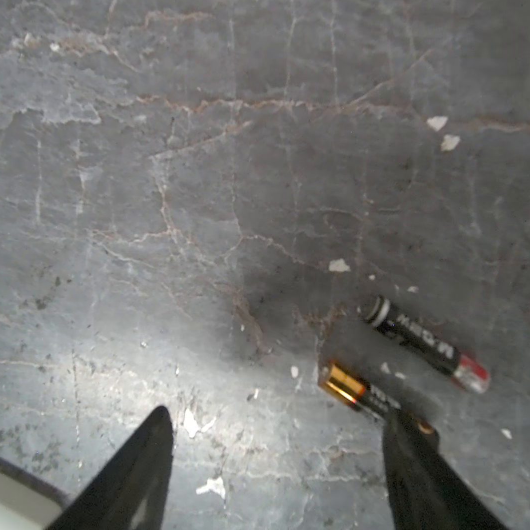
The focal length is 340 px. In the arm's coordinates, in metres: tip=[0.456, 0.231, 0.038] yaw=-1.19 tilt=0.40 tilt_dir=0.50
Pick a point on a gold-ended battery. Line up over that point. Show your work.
Gold-ended battery: pixel (356, 391)
Going straight down, the gripper lands at: (279, 377)
Error right in the image ≈ 0.026 m
Error up in the image ≈ -0.004 m
Image right, in the arm's axes = (cos(yaw), sin(yaw)) = (cos(-1.19), sin(-1.19)) = (0.372, -0.928)
Image up, in the arm's axes = (-sin(yaw), cos(yaw)) = (0.928, 0.372)
Move = error right * image right + error up * image up = 0.026 * (0.372, -0.928) + (-0.004) * (0.928, 0.372) = (0.006, -0.026) m
Goal = tip + move = (0.456, 0.231) + (0.006, -0.026) = (0.462, 0.205) m
Length of the move = sqrt(0.006^2 + (-0.026)^2) = 0.027 m
Lined up already (within 0.02 m)? 0.027 >= 0.02, so no
